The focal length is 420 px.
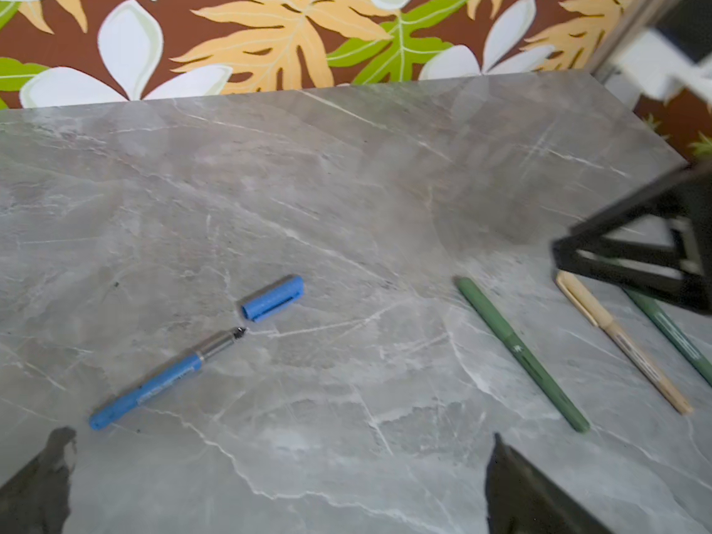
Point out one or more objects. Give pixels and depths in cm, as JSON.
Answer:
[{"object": "loose blue pen cap", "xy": [273, 296], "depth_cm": 34.2}, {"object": "uncapped blue pen", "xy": [163, 378], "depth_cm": 28.3}]

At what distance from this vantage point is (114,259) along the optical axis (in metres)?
0.325

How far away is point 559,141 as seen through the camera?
60.0 centimetres

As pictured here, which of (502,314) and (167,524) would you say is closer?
(167,524)

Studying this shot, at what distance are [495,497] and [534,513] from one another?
0.048 feet

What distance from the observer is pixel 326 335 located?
351mm

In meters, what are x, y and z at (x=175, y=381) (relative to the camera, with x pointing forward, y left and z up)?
(0.290, 0.131, -0.077)

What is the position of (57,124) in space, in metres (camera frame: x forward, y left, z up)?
(0.379, 0.309, 0.138)

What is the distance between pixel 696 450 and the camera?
15.74 inches

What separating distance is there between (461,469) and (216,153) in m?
0.341

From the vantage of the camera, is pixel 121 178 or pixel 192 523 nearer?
pixel 192 523

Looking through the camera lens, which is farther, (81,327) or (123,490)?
(81,327)

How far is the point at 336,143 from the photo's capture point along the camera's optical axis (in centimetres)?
48.2

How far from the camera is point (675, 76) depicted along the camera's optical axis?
23.6 cm

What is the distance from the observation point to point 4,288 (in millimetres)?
284

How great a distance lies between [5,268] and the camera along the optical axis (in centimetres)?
29.2

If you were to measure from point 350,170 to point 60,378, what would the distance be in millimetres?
328

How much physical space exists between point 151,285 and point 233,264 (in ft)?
0.233
